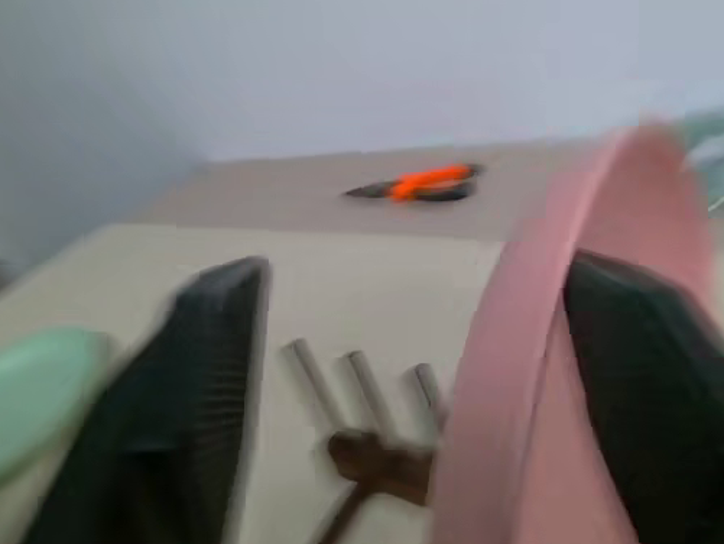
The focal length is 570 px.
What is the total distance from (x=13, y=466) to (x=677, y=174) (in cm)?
50.3

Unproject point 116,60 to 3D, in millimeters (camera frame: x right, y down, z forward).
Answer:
(-396, -342, 891)

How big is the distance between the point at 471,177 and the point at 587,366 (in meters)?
0.55

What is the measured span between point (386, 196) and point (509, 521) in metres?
0.58

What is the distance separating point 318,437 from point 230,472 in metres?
0.29

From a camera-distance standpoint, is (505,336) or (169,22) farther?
(169,22)

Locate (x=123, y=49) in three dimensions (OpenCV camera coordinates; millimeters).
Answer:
(-377, -351, 873)

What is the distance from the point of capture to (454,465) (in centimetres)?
8.7

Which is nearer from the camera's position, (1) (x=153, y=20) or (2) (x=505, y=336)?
(2) (x=505, y=336)

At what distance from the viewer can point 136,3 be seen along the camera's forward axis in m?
0.82

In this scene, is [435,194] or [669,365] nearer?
[669,365]

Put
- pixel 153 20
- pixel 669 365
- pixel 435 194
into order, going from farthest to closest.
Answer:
pixel 153 20, pixel 435 194, pixel 669 365

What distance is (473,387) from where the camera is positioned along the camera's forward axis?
0.294 feet

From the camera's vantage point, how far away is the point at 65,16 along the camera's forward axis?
2.898 ft

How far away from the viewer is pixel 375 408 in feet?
1.17

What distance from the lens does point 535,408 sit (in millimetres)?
84

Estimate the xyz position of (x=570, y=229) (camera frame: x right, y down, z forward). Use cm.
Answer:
(3.6, -0.7, 9.8)

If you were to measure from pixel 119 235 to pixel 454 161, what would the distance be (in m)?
0.53

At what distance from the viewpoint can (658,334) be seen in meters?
0.07

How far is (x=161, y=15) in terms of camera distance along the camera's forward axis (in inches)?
31.92

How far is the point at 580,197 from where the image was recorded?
104 mm

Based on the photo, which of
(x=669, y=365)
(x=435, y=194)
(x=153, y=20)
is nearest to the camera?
(x=669, y=365)
